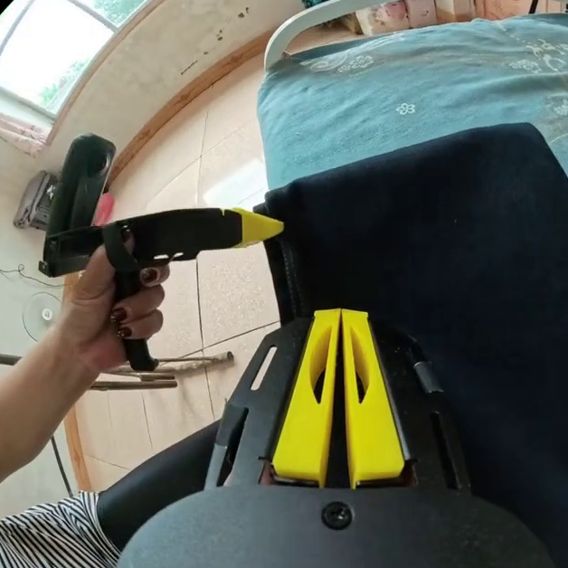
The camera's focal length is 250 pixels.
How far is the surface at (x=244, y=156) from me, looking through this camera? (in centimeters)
Looking through the camera, the surface at (x=244, y=156) is about 162.1 centimeters away.
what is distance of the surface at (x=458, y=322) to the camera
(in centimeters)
The surface at (x=458, y=322) has a depth from the camera of 18.5 centimeters.
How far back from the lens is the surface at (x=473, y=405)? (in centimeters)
Relative to the camera, the surface at (x=473, y=405) sits at a depth of 16.1 centimeters.
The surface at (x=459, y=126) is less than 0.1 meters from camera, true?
no
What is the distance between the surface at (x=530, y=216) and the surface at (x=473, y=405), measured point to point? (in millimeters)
The 3D distance between the surface at (x=530, y=216) and the surface at (x=473, y=405) comes to 184 millimeters.
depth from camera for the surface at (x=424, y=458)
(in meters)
From the lens, the surface at (x=424, y=458) is about 0.049 meters away.
